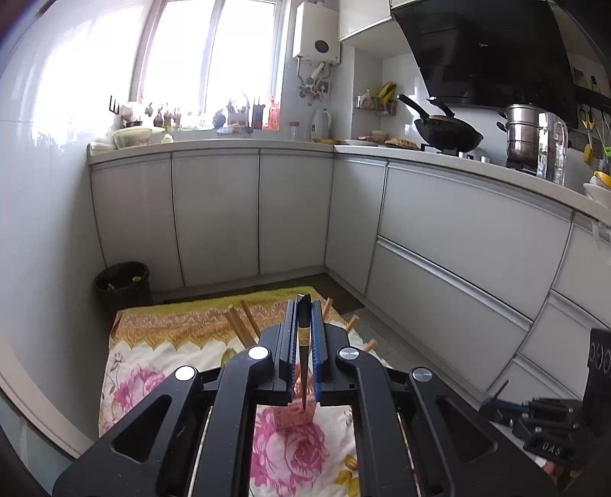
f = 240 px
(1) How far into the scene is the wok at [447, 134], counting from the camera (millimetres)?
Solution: 750
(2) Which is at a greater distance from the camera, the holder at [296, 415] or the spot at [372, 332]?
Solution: spot at [372, 332]
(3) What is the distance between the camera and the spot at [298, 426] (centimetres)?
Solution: 32.4
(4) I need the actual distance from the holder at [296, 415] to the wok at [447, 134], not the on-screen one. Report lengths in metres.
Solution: 1.042
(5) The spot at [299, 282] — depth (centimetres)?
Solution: 136.6
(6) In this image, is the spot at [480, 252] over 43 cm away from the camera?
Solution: Yes.
